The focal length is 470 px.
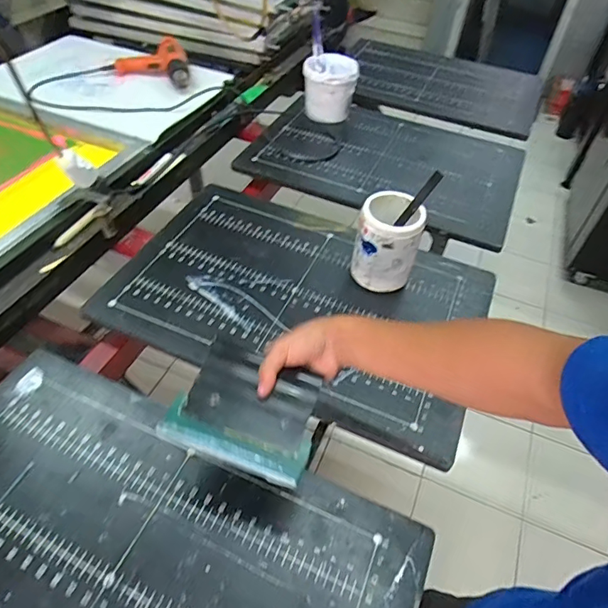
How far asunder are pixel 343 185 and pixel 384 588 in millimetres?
785

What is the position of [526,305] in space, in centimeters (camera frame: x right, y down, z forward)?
(100.3, 0.7, 213.5)

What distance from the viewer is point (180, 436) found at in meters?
0.51

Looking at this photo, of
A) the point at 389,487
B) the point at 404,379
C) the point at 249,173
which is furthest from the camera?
the point at 389,487

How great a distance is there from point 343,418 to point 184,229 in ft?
1.59

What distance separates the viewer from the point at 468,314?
79.8 cm

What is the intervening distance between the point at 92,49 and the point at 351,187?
0.97 metres

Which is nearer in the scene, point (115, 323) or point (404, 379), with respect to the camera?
point (404, 379)

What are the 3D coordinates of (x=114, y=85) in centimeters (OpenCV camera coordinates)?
(-53.3, -61.2, 132.6)

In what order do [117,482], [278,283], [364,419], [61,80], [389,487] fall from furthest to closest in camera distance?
[389,487] → [61,80] → [278,283] → [364,419] → [117,482]

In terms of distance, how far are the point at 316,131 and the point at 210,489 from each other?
0.93 metres

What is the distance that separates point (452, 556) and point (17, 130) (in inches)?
63.31

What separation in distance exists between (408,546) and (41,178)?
30.70 inches

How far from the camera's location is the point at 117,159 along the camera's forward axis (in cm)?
106.7

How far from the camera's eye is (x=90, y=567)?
512mm

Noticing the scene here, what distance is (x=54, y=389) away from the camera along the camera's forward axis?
0.66 meters

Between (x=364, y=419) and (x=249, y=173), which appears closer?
(x=364, y=419)

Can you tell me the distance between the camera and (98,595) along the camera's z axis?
494mm

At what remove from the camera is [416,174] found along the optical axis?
110.7 cm

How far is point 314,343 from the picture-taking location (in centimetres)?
53.9

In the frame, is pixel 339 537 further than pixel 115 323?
No

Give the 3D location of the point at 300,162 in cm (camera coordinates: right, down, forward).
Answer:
(-0.8, -33.0, 110.7)

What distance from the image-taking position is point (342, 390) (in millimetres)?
680
